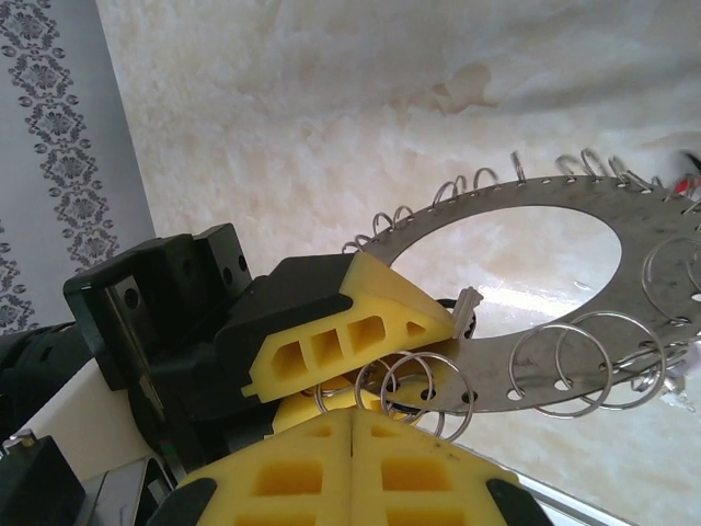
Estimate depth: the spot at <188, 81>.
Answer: 463 millimeters
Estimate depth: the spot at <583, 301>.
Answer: 257 millimeters
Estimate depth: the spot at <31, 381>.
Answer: 147 millimeters
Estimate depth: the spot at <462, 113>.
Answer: 270 millimeters
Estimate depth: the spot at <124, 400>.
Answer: 127 millimeters
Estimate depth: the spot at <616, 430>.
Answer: 267 millimeters
